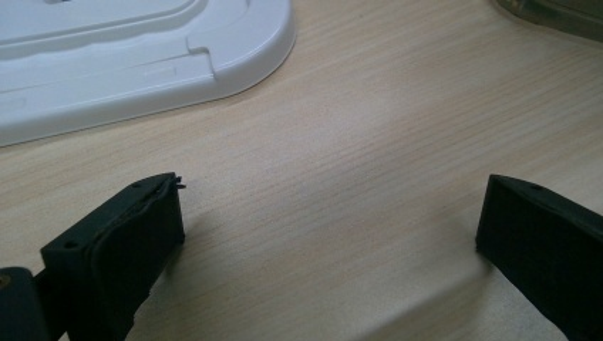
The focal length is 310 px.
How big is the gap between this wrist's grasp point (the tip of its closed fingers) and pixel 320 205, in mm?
10

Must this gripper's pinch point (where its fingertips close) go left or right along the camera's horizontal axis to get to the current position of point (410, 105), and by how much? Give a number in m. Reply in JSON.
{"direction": "right", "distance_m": 0.033}

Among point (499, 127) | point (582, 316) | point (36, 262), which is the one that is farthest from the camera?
point (499, 127)

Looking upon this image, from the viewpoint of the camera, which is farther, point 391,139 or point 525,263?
point 391,139

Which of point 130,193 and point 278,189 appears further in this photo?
point 278,189

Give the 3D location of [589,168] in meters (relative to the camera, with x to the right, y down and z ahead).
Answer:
(0.103, -0.001, 0.110)

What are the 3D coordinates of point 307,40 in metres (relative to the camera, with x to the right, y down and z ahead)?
(0.003, -0.058, 0.137)

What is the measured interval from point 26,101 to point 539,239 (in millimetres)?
165

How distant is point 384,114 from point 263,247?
0.068 metres

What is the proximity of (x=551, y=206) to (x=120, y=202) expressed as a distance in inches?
3.71

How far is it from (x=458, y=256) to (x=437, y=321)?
0.84 inches

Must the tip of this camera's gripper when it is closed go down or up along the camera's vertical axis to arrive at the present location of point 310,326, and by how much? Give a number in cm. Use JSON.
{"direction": "down", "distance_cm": 3.8}

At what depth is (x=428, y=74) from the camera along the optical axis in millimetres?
128

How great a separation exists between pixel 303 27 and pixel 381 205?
89mm

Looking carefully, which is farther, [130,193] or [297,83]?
[297,83]

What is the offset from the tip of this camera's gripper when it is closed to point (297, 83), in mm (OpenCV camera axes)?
(-11, -43, 13)

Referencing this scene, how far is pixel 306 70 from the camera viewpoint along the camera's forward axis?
129 mm

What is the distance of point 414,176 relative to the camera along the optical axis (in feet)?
0.357

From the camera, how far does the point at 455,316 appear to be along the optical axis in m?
0.090

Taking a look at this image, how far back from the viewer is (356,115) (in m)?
0.120

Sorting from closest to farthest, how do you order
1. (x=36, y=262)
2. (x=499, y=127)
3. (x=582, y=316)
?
(x=582, y=316)
(x=36, y=262)
(x=499, y=127)

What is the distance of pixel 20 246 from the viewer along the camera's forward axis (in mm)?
100

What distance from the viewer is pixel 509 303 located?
91 mm

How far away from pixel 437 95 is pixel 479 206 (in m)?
0.047

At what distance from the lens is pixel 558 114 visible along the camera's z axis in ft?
0.393

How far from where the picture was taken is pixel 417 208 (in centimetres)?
10.4

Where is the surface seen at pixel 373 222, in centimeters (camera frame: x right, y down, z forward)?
(2.4, 1.7, 10.2)
